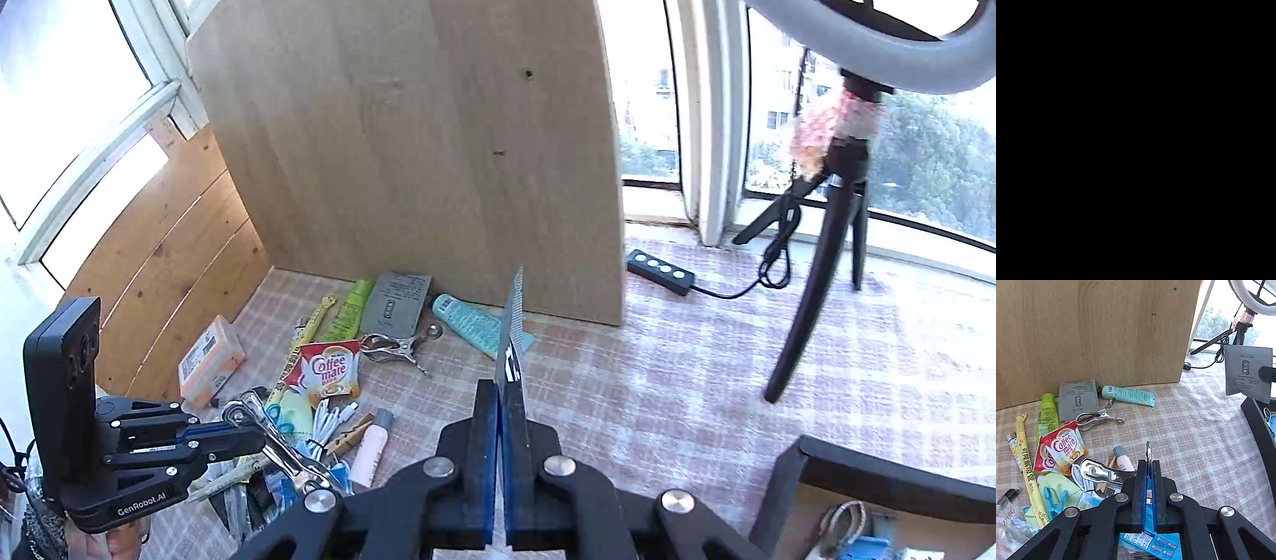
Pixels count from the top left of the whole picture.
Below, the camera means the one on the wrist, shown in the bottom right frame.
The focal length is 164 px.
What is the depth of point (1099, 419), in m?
0.26
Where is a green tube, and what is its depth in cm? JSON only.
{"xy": [1046, 413], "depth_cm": 24.5}
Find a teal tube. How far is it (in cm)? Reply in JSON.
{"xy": [1128, 395], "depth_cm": 30.7}
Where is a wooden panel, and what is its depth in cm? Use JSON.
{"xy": [1072, 320], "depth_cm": 20.2}
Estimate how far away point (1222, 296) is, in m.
0.36
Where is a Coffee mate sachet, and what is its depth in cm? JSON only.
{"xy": [1064, 449], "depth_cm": 21.3}
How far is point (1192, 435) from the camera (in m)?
0.30
